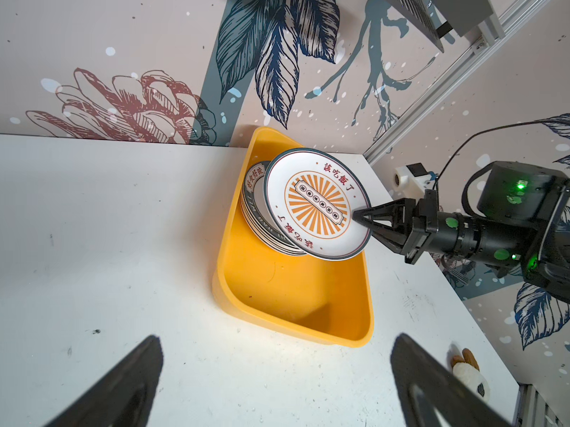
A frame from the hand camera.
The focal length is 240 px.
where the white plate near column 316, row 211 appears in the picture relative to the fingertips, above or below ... above
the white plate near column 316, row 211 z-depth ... 37 cm
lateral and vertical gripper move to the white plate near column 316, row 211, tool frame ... right: 7 cm, down: 8 cm
